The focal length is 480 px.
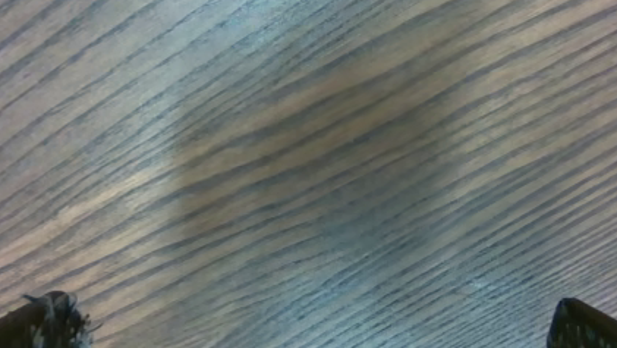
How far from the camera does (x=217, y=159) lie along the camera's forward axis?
0.18 metres

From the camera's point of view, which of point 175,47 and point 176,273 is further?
point 176,273

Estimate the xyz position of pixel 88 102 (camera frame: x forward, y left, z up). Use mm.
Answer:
(175, 81, 27)

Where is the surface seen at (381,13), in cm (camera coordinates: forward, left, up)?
(16.5, -2.6, 5.7)

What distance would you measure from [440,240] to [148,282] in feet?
0.38

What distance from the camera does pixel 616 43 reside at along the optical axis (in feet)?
0.54

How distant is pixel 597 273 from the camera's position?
0.19m

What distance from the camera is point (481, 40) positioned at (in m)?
0.17

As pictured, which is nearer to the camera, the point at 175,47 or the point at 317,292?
the point at 175,47

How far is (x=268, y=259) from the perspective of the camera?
18.9cm

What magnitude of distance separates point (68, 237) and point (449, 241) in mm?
148

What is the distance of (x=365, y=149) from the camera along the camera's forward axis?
177 mm

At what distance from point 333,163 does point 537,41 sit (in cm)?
8.6

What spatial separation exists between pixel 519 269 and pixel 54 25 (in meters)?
0.20

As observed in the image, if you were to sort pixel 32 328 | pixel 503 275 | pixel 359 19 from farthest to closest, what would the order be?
pixel 503 275
pixel 359 19
pixel 32 328

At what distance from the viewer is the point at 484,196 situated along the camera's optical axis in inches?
7.09

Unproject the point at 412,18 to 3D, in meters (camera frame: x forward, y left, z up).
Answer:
(0.165, -0.037, 0.055)

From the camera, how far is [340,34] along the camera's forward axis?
0.547 feet

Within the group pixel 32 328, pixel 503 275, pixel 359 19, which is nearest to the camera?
pixel 32 328

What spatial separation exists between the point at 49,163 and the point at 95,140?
0.02 m

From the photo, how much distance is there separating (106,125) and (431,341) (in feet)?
0.50

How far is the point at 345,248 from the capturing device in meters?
0.19
